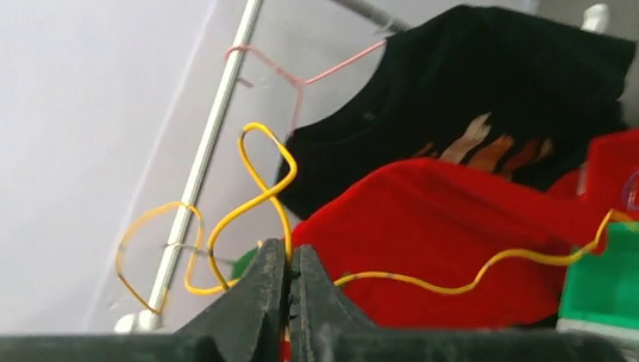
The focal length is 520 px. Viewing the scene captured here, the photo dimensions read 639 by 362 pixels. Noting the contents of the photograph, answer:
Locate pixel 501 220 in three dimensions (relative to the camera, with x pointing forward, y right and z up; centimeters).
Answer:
(56.9, 19.7, -4.4)

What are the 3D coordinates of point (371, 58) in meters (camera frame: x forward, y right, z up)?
(0.911, 0.090, 0.214)

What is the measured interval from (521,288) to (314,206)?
30.9cm

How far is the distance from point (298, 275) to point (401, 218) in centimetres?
44.2

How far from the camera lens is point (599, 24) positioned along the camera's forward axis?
84.5 cm

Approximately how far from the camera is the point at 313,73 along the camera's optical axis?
0.86 m

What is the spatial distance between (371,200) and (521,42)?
244mm

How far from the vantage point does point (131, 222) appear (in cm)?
73.0

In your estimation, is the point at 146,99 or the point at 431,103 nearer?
the point at 431,103

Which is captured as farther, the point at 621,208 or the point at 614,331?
the point at 621,208

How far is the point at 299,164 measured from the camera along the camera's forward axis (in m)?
0.73

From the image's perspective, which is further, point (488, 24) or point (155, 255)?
point (155, 255)

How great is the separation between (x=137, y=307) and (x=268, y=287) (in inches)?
27.13

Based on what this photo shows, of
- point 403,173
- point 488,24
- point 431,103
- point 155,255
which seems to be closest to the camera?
point 403,173

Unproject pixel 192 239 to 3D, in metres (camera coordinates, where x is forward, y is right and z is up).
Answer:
(0.602, -0.151, -0.070)

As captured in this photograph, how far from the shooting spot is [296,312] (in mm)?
91

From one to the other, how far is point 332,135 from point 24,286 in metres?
0.46

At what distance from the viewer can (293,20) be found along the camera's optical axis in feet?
2.81

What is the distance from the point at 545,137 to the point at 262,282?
714 millimetres

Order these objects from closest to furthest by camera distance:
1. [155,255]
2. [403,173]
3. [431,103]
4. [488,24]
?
[403,173], [488,24], [431,103], [155,255]

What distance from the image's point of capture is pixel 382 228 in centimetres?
54.7

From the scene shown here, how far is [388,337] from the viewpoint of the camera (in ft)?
0.11

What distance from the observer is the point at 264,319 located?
0.09 m
